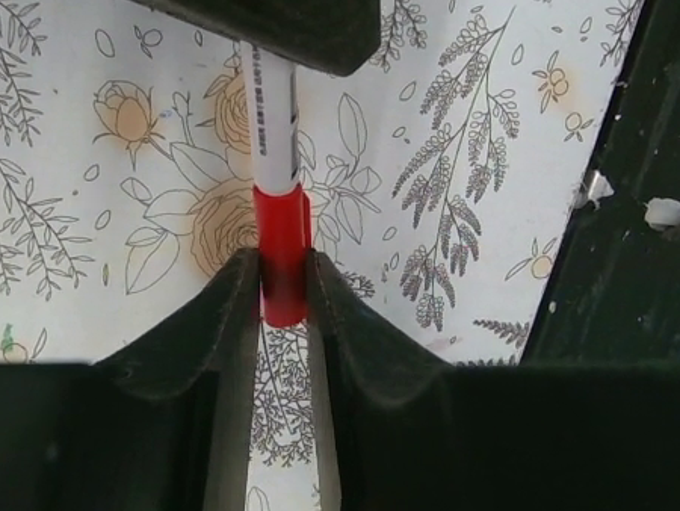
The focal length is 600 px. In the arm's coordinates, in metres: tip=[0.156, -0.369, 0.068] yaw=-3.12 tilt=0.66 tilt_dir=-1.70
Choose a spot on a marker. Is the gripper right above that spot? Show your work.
Marker: at (274, 124)
Spot straight below the gripper: (281, 261)
Offset right in the image ~ -0.004 m
Offset up in the image ~ 0.038 m
Image right, in the arm's axes = (cos(yaw), sin(yaw)) = (cos(-3.12), sin(-3.12)) = (-1.000, -0.022)
Image up, in the arm's axes = (-sin(yaw), cos(yaw)) = (0.022, -1.000)
Move = offset right * image right + offset up * image up = -0.004 * (-1.000, -0.022) + 0.038 * (0.022, -1.000) = (0.005, -0.038) m
Goal = tip + move = (0.156, -0.369) + (0.005, -0.038) = (0.161, -0.407) m
Distance to move = sqrt(0.005**2 + (-0.038)**2) = 0.038 m
Lined up (within 0.02 m)? 0.038 >= 0.02, so no
